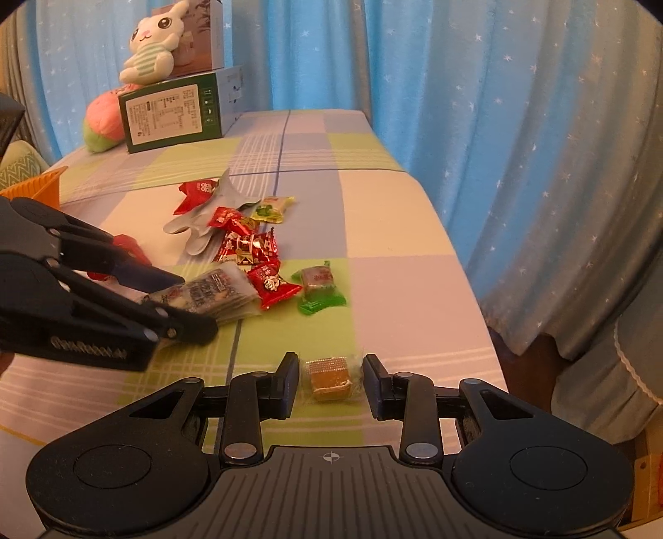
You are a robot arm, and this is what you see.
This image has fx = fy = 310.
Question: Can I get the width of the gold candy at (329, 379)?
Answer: approx. 22 millimeters

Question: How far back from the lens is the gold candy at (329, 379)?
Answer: approx. 161 millimeters

